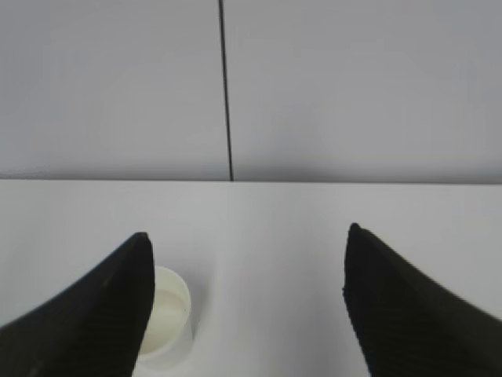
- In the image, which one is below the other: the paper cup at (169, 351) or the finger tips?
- The paper cup at (169, 351) appears below the finger tips in the image.
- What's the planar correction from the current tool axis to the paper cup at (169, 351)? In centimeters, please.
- It's 6.2 cm to the left and 18.4 cm down in the gripper's frame.
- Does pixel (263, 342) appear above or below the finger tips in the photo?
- Pixel (263, 342) appears below the finger tips in the photo.
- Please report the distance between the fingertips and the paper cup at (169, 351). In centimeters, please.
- The gap is 23.1 cm.
